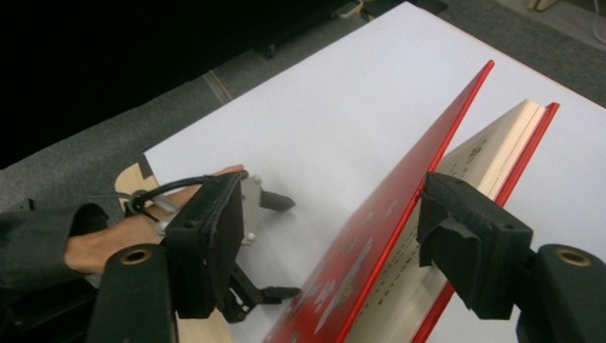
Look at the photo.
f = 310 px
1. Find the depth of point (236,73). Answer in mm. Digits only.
1471
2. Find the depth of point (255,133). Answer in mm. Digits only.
439
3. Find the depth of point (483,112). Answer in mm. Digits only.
400
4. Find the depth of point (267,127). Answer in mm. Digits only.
442
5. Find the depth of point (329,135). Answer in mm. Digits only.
418
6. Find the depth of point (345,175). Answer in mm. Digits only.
384
